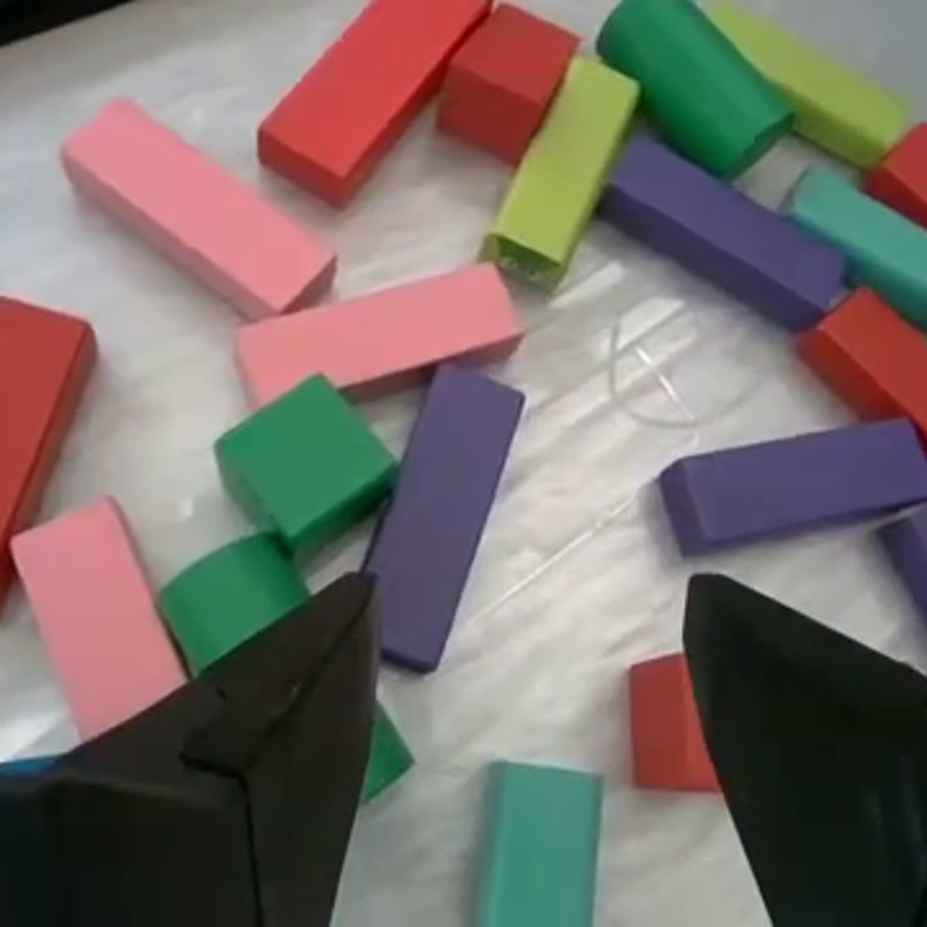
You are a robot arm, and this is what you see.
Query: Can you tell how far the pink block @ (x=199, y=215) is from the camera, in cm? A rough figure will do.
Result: 22 centimeters
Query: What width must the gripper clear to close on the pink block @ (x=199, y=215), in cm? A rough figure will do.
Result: 3 centimeters
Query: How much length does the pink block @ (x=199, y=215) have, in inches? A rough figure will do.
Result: 3 inches
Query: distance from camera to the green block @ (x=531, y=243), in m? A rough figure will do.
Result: 0.23 meters
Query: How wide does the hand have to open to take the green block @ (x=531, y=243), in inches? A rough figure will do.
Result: 1 inch
